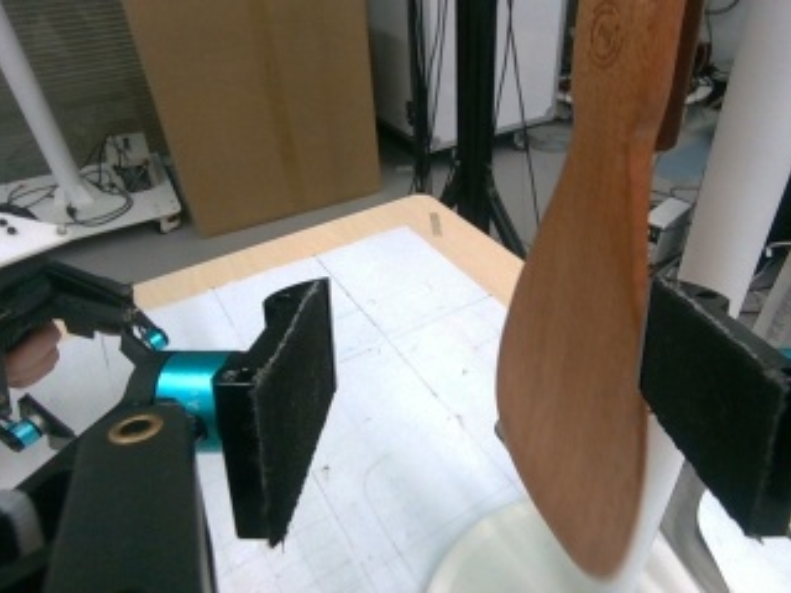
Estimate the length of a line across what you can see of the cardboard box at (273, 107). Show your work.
Actual size: about 72.7 cm
Opposite edges: (162, 118), (371, 99)
Apparent size = sqrt((371 - 162)^2 + (118 - 99)^2) = 210 px
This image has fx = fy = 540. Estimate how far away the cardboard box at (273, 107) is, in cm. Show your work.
Depth = focal length * actual size / apparent size = 540 * 72.7 / 210 = 186.9 cm
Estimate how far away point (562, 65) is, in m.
2.791
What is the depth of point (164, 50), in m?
1.619
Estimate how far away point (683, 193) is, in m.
2.175
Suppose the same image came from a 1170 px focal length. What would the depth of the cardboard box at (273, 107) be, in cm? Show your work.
Depth = focal length * actual size / apparent size = 1170 * 72.7 / 210 = 405.0 cm
